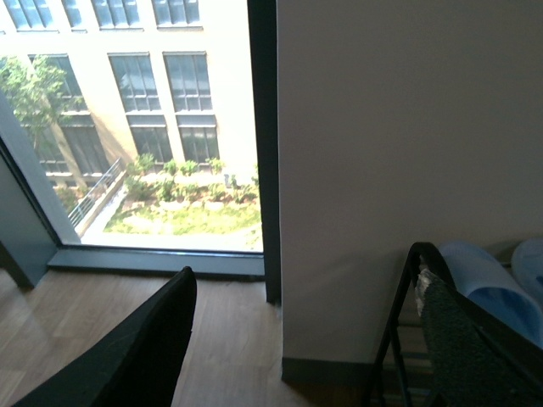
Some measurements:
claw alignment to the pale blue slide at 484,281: Right 25.2 cm; down 21.4 cm.
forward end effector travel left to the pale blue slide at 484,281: 23.2 cm.
